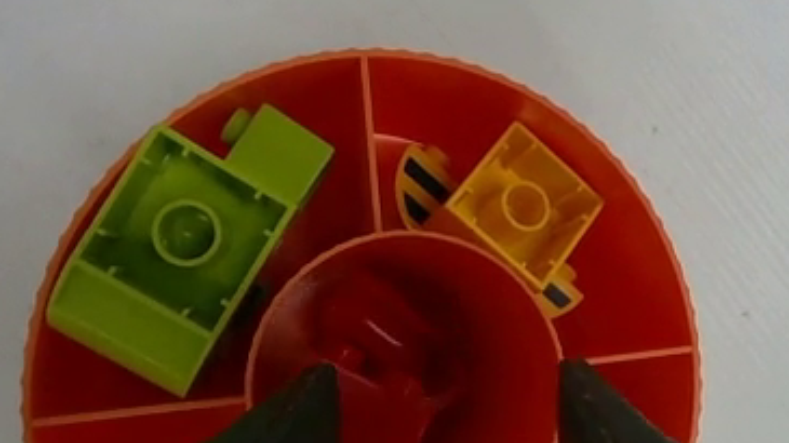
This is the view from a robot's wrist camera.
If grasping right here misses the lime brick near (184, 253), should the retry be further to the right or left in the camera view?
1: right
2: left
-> 2
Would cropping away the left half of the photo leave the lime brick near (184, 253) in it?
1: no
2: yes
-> 1
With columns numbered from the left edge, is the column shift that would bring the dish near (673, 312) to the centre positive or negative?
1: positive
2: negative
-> 2
